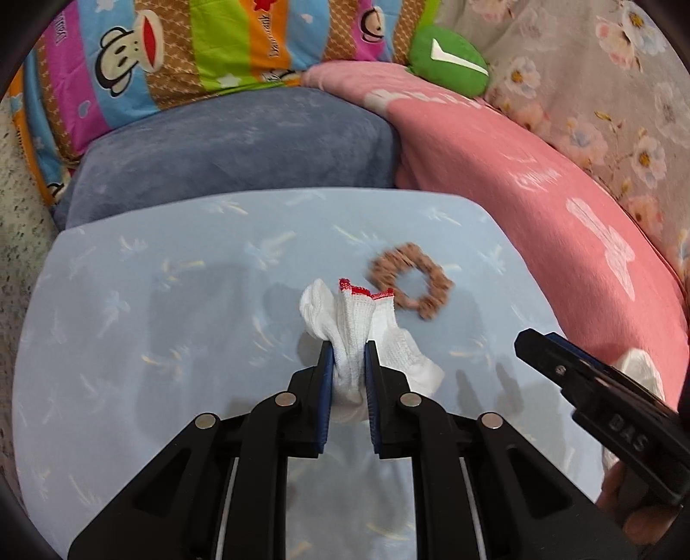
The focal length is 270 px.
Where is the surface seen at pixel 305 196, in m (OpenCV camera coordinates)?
(-0.052, -0.099, 0.294)

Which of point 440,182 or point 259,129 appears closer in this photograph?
point 259,129

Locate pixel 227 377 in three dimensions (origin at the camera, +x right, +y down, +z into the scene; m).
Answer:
(-0.088, 0.068, 0.166)

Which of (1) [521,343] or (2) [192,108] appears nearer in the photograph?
(1) [521,343]

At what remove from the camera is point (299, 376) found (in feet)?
0.31

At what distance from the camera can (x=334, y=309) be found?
0.13m

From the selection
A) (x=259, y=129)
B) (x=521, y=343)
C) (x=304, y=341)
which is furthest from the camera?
(x=259, y=129)

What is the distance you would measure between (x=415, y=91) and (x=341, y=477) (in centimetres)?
82.1

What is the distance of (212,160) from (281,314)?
0.32m

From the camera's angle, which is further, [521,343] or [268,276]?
[268,276]

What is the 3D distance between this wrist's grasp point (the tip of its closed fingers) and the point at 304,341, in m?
0.07

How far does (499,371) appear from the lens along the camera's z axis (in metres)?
0.20

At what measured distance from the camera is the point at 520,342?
13.0 cm

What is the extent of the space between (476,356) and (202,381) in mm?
222

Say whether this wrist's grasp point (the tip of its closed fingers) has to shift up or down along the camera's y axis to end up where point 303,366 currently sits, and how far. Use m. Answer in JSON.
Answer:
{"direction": "down", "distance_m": 0.026}

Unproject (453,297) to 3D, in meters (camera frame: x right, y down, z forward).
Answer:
(0.099, 0.015, 0.242)

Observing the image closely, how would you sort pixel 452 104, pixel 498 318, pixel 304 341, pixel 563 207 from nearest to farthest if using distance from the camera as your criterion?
pixel 304 341 → pixel 498 318 → pixel 563 207 → pixel 452 104

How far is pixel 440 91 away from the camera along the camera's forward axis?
2.185ft

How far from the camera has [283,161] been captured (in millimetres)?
435

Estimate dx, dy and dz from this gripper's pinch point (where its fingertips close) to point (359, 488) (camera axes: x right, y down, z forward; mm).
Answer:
(6, 101, 5)

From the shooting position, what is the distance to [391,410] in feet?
0.25

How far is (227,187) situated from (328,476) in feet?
1.37

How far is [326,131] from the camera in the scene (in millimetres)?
471

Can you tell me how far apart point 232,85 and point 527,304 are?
840 millimetres

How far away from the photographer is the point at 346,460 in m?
0.15

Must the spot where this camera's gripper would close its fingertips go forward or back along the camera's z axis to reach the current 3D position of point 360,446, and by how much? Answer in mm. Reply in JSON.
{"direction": "forward", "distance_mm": 22}

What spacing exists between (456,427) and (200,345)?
18.2 centimetres
